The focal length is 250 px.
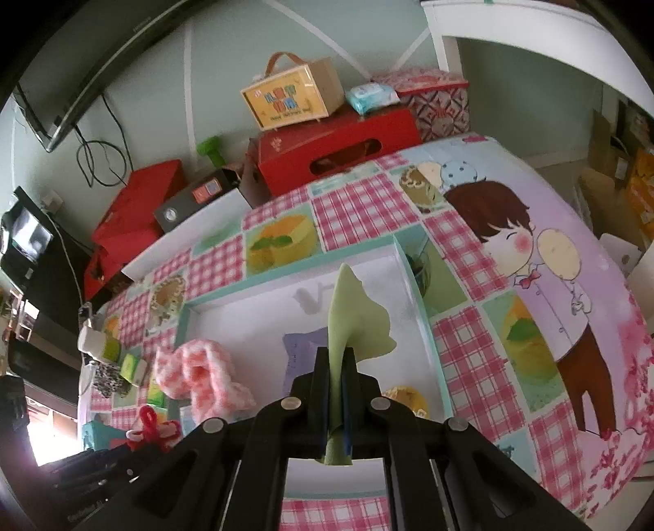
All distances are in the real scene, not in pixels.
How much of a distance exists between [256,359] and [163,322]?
22.9 centimetres

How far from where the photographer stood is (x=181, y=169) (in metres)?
0.564

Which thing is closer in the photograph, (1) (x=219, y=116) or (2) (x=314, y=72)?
(2) (x=314, y=72)

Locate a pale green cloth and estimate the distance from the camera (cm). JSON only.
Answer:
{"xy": [355, 322], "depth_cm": 13.1}

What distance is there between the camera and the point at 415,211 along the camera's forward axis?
0.969 ft

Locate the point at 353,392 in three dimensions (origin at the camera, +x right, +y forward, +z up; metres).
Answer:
(0.008, 0.087, -0.038)

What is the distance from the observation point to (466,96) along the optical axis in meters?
0.406

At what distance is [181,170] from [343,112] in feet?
1.537

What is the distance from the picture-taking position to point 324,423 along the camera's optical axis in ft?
0.237

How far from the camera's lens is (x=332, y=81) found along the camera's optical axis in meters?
0.417

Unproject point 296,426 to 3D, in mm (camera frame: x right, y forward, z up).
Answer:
(-12, 73, -45)

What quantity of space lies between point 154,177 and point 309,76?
0.484m

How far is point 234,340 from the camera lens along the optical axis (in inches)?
11.13

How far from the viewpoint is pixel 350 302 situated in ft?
0.440

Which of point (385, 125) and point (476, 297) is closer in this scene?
point (476, 297)

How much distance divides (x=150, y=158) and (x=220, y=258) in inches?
21.40

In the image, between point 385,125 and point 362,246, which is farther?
point 385,125

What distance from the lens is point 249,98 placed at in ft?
1.468
